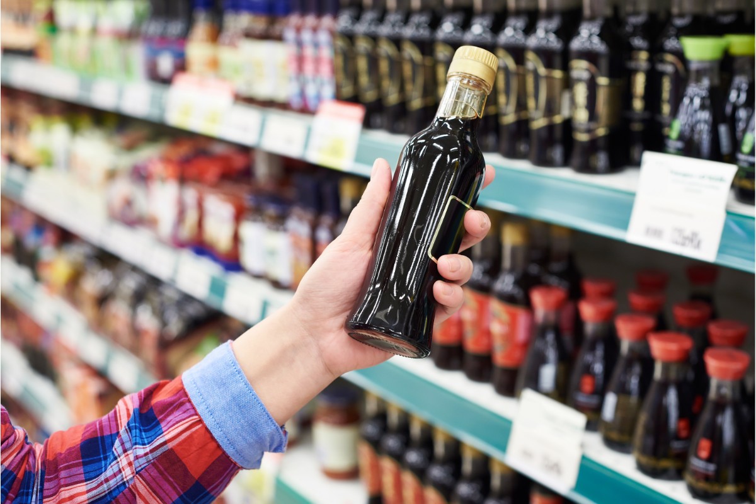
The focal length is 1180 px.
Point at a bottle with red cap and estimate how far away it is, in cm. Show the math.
Location: (666, 410)
Opposite edges: (658, 478), (673, 333)
Size in the image = sqrt((673 - 658)^2 + (478 - 333)^2) = 146 px
Real size ≈ 12.3 cm
Distance = focal length * real size / size in the image = 1180 * 12.3 / 146 = 99.4 cm
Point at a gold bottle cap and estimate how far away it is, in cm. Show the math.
Location: (475, 63)
Opposite edges: (452, 58), (496, 68)
Size in the image = sqrt((496 - 452)^2 + (68 - 58)^2) = 45 px
Real size ≈ 3.3 cm
Distance = focal length * real size / size in the image = 1180 * 3.3 / 45 = 86.5 cm
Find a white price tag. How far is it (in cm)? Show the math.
Location: (680, 205)
Opposite edges: (665, 251), (695, 159)
Size in the image = sqrt((695 - 665)^2 + (251 - 159)^2) = 97 px
Real size ≈ 7.5 cm
Distance = focal length * real size / size in the image = 1180 * 7.5 / 97 = 91.2 cm
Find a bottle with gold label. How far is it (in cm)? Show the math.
Location: (426, 213)
Opposite edges: (382, 349), (480, 50)
Size in the image = sqrt((480 - 382)^2 + (349 - 50)^2) = 315 px
Real size ≈ 23.5 cm
Distance = focal length * real size / size in the image = 1180 * 23.5 / 315 = 88.0 cm
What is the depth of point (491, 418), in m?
1.09
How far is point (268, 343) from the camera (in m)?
0.94
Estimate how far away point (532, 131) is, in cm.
108.8
